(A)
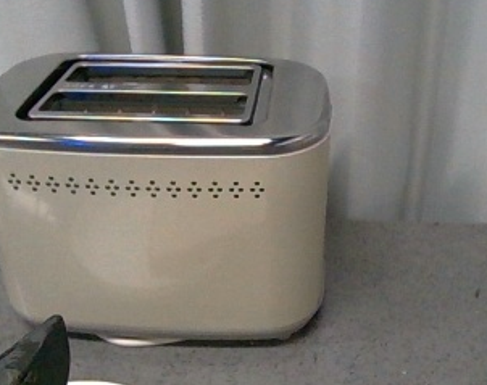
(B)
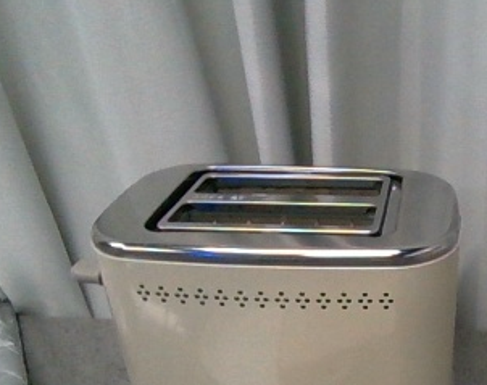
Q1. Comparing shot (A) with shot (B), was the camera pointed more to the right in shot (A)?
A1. yes

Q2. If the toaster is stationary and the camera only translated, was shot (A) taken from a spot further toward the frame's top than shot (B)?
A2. no

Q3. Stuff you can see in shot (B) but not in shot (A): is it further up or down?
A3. up

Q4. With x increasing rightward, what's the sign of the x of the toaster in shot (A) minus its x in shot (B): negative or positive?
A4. negative

